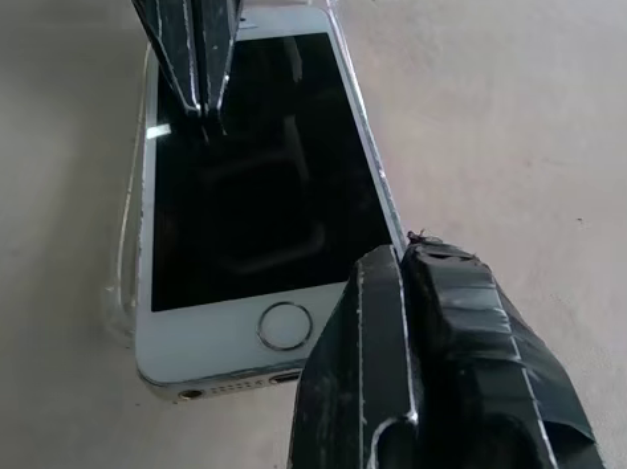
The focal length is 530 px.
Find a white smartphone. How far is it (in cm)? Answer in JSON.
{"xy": [256, 225], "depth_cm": 11.6}
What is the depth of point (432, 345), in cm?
6.6
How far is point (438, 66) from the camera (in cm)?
17.3
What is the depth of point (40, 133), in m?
0.140
